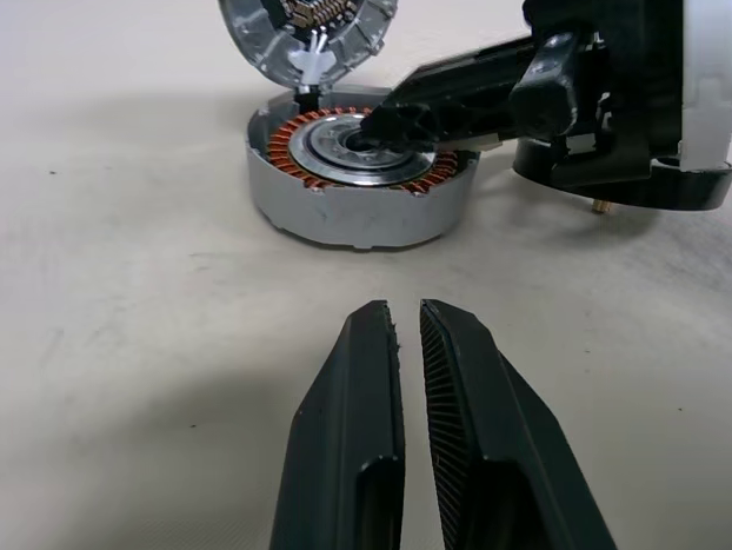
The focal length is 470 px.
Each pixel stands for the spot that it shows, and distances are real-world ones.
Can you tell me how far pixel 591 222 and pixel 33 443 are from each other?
8.16 inches

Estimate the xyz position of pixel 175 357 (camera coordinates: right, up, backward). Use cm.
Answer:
(-5.5, -2.4, -13.3)

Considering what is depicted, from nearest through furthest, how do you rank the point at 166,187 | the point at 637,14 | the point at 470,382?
the point at 470,382
the point at 637,14
the point at 166,187

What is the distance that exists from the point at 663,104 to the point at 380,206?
85mm

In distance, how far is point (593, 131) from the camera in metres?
0.144

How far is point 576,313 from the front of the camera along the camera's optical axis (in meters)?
0.158

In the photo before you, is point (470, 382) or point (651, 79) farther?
point (651, 79)

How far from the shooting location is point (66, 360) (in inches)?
5.09

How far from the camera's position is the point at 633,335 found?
0.152 meters

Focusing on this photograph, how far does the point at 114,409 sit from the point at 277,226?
3.28 inches

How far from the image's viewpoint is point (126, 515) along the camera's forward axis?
102 mm

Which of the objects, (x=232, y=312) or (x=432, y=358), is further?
(x=232, y=312)

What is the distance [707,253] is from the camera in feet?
0.617

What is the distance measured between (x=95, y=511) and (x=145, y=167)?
0.149 metres

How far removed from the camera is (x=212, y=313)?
14.6 centimetres

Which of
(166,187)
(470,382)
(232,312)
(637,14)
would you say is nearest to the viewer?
(470,382)

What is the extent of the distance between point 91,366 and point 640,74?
170 millimetres

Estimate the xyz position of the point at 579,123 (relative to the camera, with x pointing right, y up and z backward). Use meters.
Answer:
(0.067, 0.047, -0.144)

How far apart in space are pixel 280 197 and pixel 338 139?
1.59 inches

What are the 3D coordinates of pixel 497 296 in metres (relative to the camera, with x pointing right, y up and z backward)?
(0.046, -0.007, -0.162)

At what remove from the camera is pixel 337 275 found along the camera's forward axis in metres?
0.164

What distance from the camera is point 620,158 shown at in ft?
0.459

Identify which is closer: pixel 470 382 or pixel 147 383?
pixel 470 382
